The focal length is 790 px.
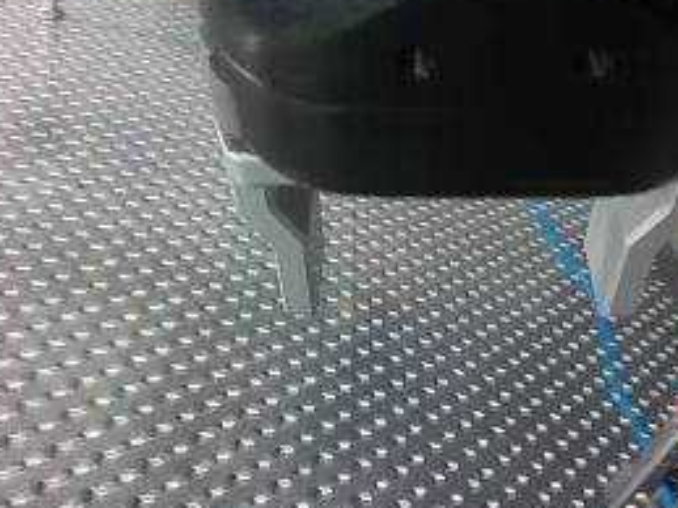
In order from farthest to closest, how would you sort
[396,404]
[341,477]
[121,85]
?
[121,85] > [396,404] > [341,477]

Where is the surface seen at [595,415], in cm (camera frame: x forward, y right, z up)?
(48.1, 15.8, -10.0)

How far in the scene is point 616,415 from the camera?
48.4 centimetres

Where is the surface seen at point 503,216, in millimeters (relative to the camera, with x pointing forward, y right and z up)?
(634, 133, 31)

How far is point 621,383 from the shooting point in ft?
1.625

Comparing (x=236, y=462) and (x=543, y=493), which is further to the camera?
(x=543, y=493)

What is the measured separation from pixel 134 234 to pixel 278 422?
15.7cm

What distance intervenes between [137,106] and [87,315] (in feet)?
0.744

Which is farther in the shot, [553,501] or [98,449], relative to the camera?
[553,501]

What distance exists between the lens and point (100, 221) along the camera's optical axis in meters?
0.495

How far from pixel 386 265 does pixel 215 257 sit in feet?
0.380

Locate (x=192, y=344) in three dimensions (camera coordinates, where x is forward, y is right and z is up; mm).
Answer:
(436, -79, -49)

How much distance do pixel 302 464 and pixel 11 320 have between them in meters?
0.164

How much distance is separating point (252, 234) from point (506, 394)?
7.57 inches

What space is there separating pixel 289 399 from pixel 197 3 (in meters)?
0.490

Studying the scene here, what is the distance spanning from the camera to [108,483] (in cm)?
36.0

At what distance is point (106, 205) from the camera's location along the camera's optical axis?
1.664 feet

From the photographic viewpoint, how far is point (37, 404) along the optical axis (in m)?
0.383

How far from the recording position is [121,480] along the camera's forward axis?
36.3cm

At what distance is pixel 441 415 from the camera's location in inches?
17.48

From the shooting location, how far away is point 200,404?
408 millimetres

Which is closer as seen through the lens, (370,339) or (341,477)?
(341,477)

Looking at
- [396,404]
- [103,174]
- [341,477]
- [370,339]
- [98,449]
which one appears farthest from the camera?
[103,174]
